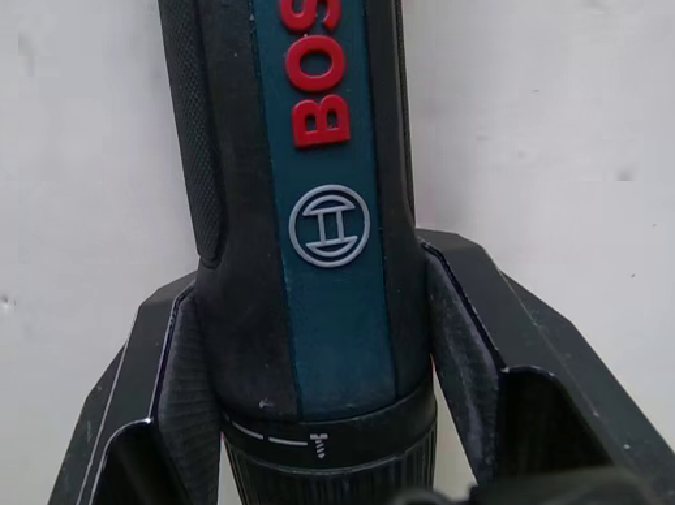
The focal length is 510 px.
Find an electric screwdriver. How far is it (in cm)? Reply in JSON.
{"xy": [282, 21], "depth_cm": 6.6}
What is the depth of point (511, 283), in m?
0.074
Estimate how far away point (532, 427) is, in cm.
6.2
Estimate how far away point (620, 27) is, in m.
0.096
